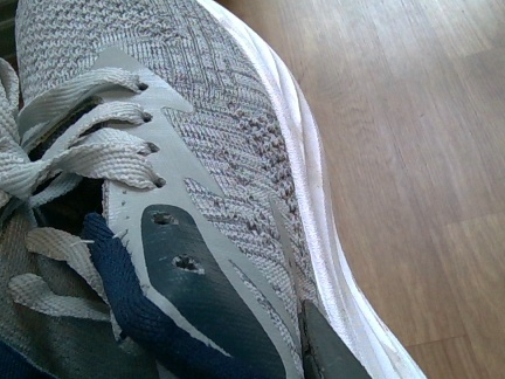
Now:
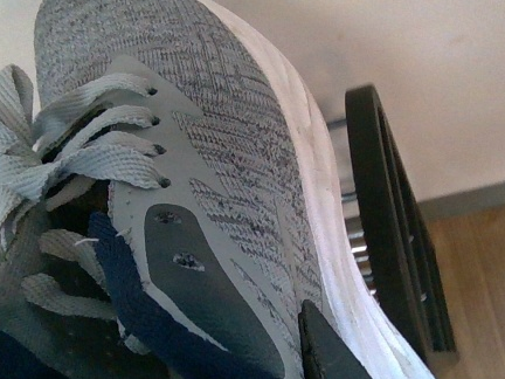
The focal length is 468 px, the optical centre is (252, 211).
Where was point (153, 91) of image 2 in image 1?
moved
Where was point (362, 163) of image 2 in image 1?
hidden
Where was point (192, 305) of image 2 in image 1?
on the gripper
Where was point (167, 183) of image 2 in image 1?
moved
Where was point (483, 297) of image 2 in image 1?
hidden
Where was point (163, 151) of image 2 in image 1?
moved
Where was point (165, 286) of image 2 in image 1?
on the gripper
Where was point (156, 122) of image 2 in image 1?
moved
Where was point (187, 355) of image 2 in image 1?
on the gripper
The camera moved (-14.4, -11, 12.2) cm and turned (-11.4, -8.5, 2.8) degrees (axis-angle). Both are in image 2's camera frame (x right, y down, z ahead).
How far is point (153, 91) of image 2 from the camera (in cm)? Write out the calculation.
Same point in image 1: it moved, so can't triangulate
Depth by eye: about 12.1 cm
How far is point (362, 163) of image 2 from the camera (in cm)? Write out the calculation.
Same point in image 1: hidden, so can't triangulate
Depth by eye: about 27.0 cm
